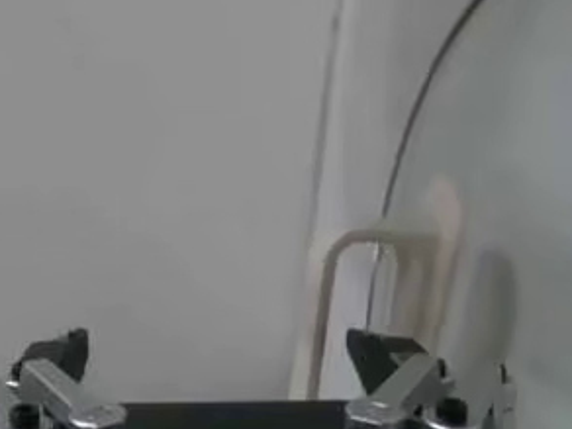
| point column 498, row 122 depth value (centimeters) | 27.0 |
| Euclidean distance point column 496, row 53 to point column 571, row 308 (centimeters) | 11.4 |
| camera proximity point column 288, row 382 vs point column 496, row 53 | point column 496, row 53 |
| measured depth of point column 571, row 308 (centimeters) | 21.3 |
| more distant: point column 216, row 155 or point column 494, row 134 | point column 216, row 155 |
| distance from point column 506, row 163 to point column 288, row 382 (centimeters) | 43.0 |
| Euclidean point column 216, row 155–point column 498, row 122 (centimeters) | 36.6 |
